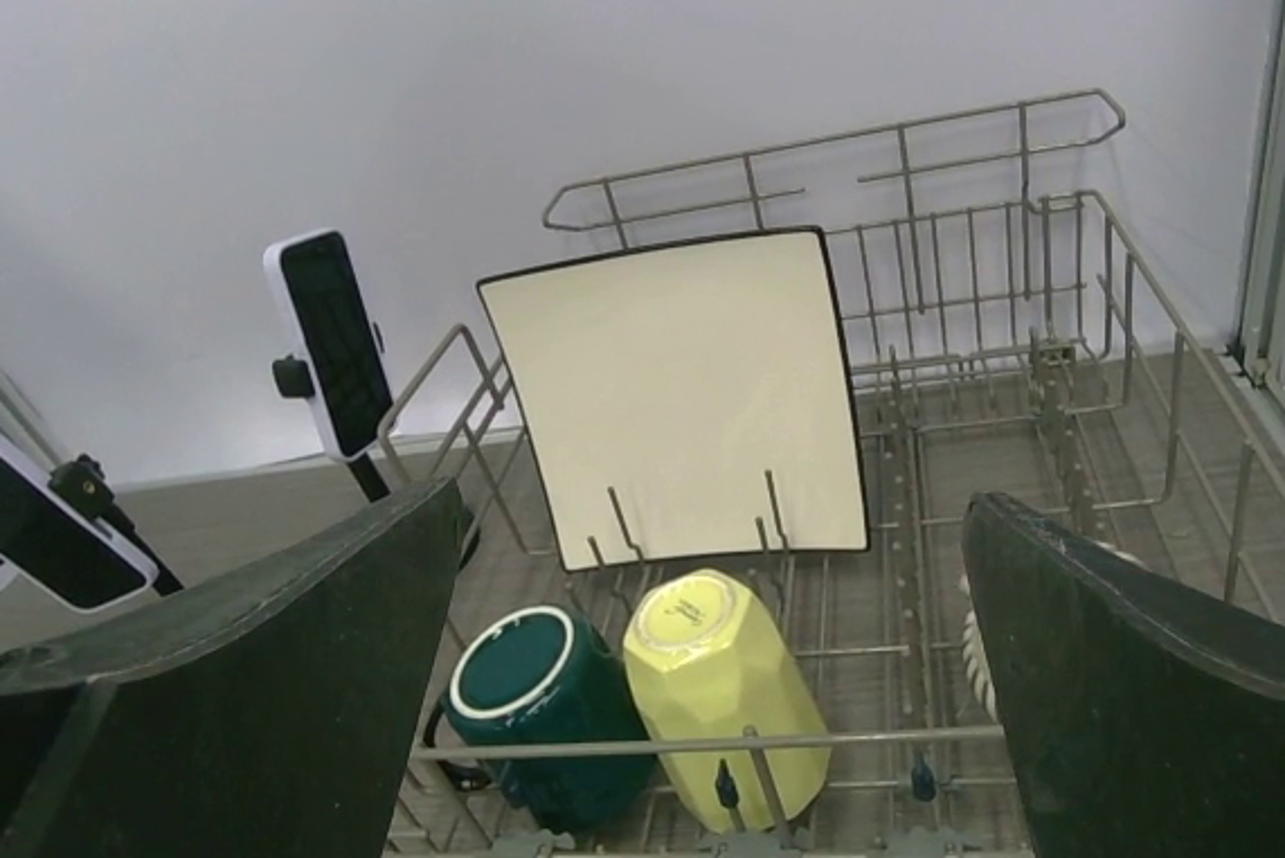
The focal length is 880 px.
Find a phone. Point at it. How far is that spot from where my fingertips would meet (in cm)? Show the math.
Where the fingertips would meet: pixel (707, 513), depth ~ 14.9 cm
Phone: pixel (307, 271), depth ~ 56.2 cm
Ahead = object depth - fingertip depth = 56.2 - 14.9 = 41.3 cm
Right of the fingertips ~ -26.4 cm
Down from the fingertips ~ -10.5 cm
Total distance = sqrt(ahead**2 + right**2 + down**2) = sqrt(41.3**2 + (-26.4)**2 + (-10.5)**2) = 50.1 cm
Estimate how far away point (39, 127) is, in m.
0.728
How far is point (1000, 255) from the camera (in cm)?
71.9
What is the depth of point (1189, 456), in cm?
61.0
